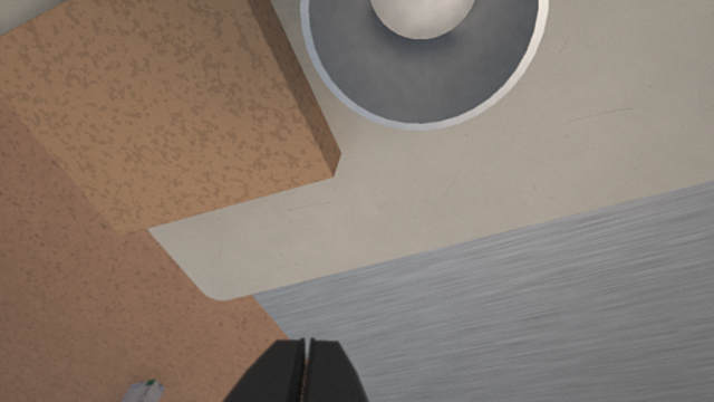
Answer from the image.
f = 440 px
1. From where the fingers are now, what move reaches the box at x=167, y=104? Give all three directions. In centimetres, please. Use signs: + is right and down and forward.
[-9.3, -0.8, 16.4]
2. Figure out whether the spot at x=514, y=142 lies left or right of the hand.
right
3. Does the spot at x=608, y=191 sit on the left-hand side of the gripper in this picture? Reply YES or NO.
NO
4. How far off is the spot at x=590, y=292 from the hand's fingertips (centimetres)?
28.1
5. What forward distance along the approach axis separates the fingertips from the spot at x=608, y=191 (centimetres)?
16.7
